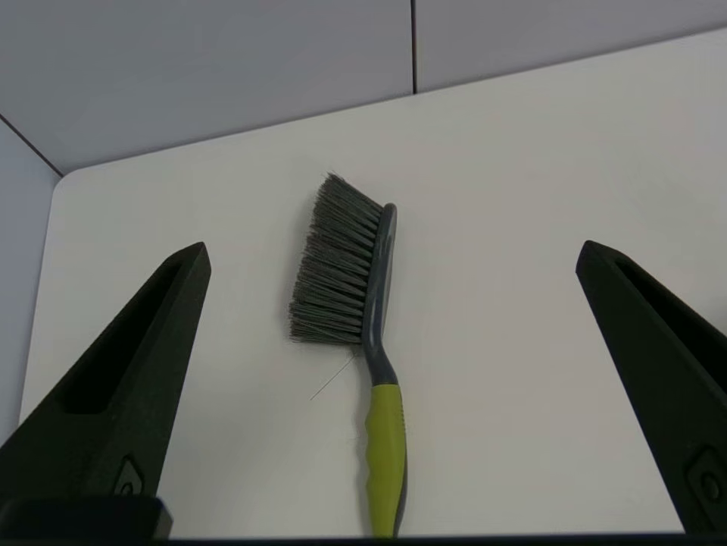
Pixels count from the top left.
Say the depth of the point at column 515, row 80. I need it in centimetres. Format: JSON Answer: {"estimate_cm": 51.9}
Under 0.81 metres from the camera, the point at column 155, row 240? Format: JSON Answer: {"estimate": true}
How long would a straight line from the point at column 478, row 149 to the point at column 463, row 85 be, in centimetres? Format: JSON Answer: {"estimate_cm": 9.1}
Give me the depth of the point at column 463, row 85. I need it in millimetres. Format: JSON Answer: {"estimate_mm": 527}
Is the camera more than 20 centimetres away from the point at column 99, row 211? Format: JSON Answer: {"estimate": true}
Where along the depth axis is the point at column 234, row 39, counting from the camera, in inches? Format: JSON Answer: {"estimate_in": 16.9}
